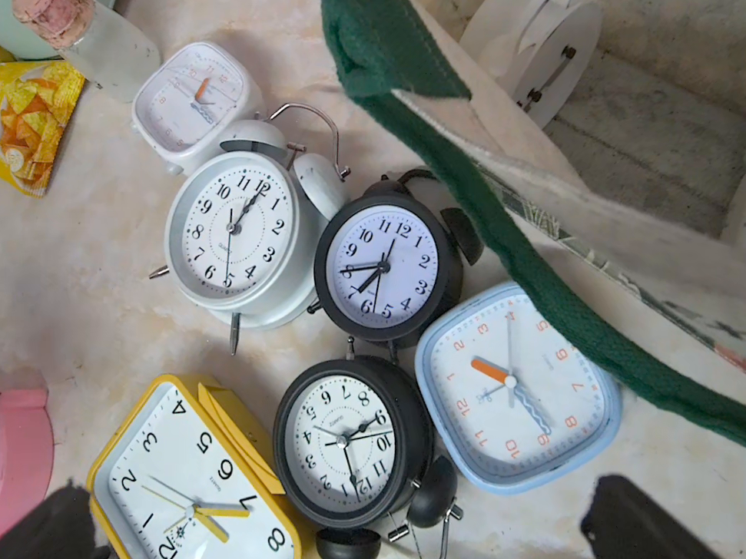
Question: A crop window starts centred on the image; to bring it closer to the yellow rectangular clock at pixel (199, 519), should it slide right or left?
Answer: Left

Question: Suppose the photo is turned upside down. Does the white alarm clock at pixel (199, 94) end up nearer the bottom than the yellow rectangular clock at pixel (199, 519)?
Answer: Yes

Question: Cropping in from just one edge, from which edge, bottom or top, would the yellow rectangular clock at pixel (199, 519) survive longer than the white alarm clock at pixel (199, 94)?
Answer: Top

